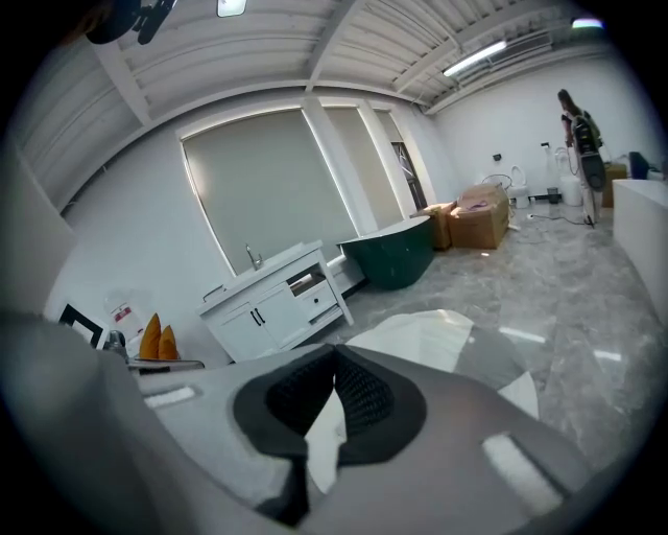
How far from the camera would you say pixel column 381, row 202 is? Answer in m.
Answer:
2.08m.
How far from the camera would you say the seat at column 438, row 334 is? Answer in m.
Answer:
0.57m.
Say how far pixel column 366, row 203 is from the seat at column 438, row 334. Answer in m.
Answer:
1.65m.
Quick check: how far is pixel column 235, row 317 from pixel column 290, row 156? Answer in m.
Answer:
1.69m.
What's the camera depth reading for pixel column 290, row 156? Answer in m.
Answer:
1.50m.
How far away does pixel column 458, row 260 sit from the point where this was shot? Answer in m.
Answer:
1.40m.
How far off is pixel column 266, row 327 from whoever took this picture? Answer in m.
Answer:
1.01m.
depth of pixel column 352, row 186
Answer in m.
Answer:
1.72m.
